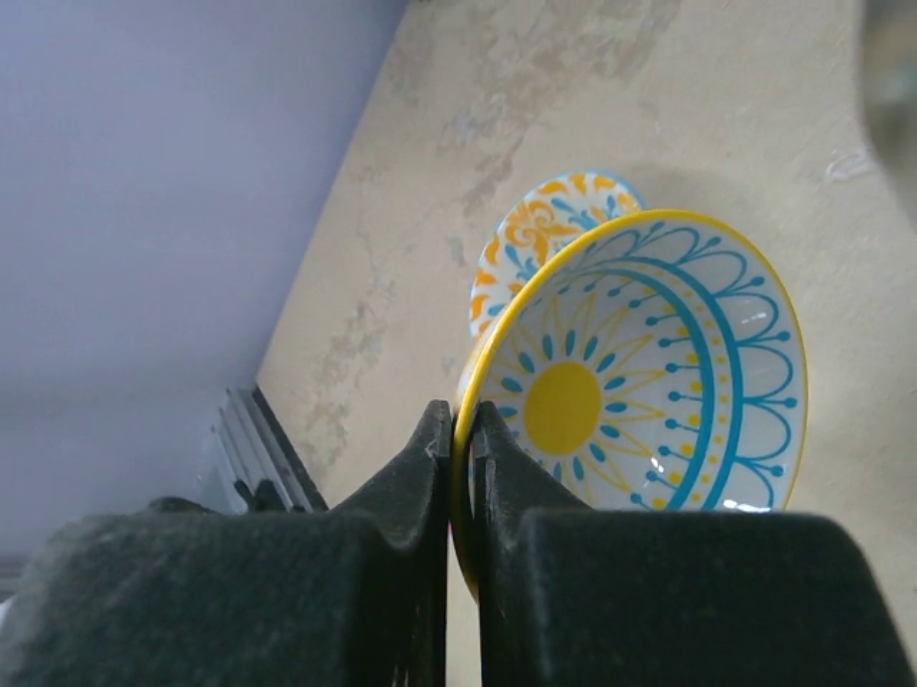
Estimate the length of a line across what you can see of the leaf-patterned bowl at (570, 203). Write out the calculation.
Physical size ≈ 10.5 cm
Edges: (471, 290), (617, 176)
Size in pixels = √((617 − 471)² + (290 − 176)²) = 185 px
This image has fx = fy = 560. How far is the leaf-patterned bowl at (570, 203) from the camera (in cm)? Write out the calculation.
Depth = focal length × physical size ÷ size in pixels = 560 × 10.5 ÷ 185 = 31.8 cm
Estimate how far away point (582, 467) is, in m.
0.17
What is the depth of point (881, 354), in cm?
22.2
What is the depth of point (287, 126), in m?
0.65
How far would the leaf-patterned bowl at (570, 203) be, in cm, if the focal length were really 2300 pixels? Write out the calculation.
Depth = focal length × physical size ÷ size in pixels = 2300 × 10.5 ÷ 185 = 130.5 cm
